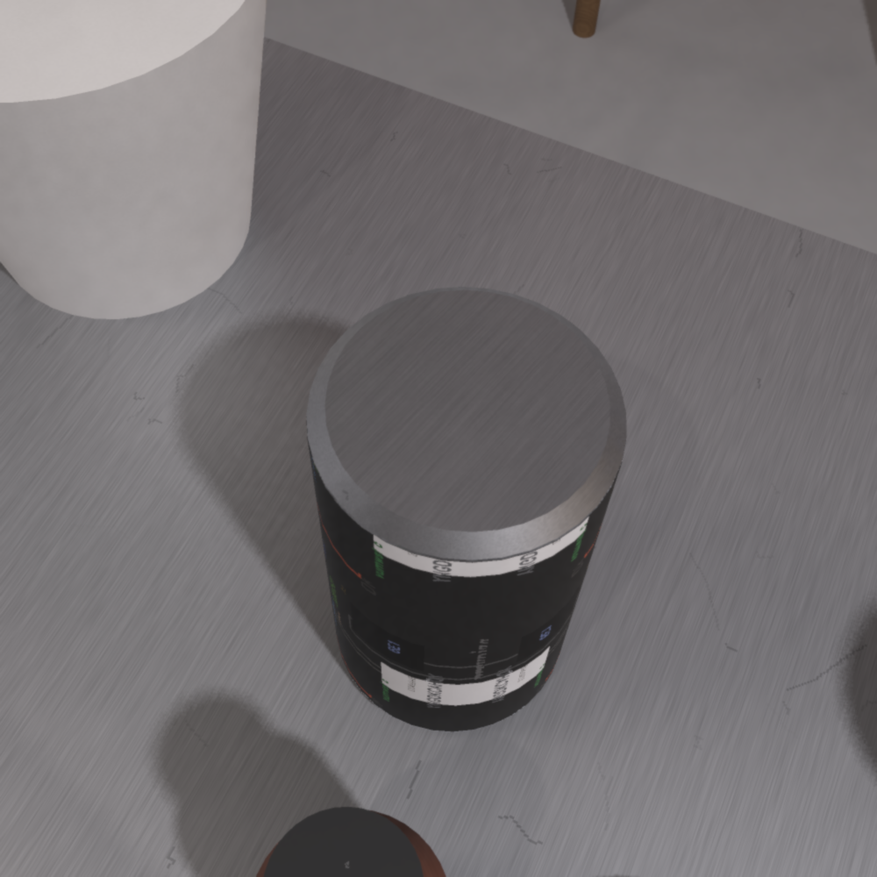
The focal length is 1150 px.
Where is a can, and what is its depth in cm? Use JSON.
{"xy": [460, 497], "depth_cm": 22.2}
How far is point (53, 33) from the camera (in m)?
0.296
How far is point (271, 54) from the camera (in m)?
0.460
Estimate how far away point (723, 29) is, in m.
1.395
